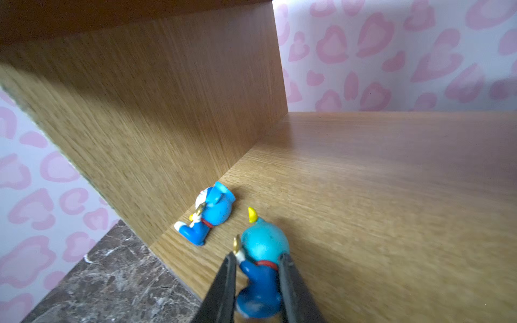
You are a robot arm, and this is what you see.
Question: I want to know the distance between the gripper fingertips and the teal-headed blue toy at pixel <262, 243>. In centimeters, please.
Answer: The teal-headed blue toy at pixel <262, 243> is 1.2cm away.

